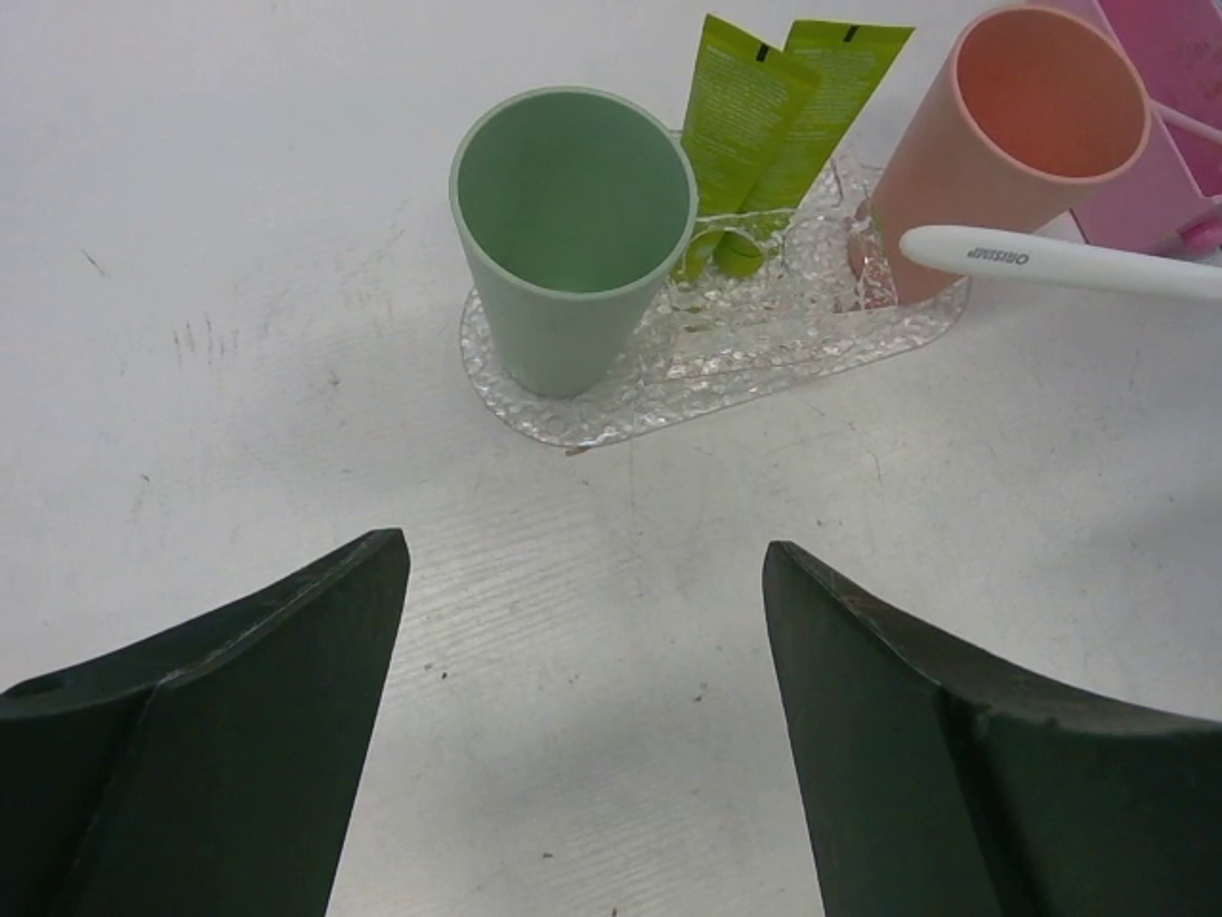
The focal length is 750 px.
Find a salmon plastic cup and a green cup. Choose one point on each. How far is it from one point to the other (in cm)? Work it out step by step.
Salmon plastic cup: pixel (1033, 115), depth ~ 34.7 cm
Green cup: pixel (569, 182), depth ~ 31.3 cm
Offset across the image ~ 22.0 cm
Depth offset = 34.7 - 31.3 = 3.4 cm
Distance = sqrt(offset across the image**2 + depth offset**2) = sqrt(22.0**2 + 3.4**2) = 22.3 cm
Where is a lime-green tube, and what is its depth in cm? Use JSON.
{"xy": [850, 58], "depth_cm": 27.7}
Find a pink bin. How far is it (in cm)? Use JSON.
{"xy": [1159, 209], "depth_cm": 39.6}
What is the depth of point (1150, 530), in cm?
40.4
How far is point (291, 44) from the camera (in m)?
0.413
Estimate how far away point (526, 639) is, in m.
0.349
